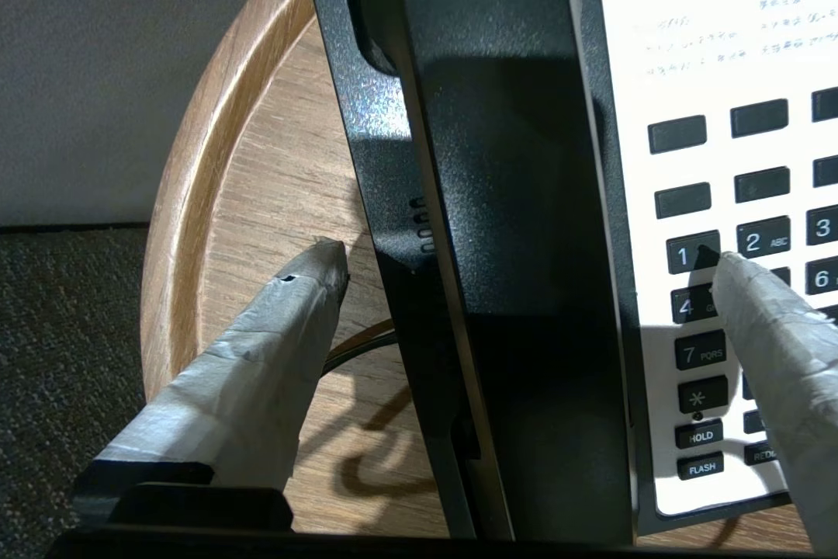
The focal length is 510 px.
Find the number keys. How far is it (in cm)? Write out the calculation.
Location: (761, 241)
Opposite edges: (738, 243), (789, 232)
Size in pixels = √((789 − 738)² + (243 − 232)²) = 52 px
Actual size ≈ 1.4 cm
Depth = focal length × actual size / size in pixels = 510 × 1.4 / 52 = 13.7 cm
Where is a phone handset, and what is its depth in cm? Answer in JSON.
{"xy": [521, 233], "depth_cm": 10.3}
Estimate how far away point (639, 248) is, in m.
0.137
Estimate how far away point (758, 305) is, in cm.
8.2
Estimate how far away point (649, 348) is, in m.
0.146
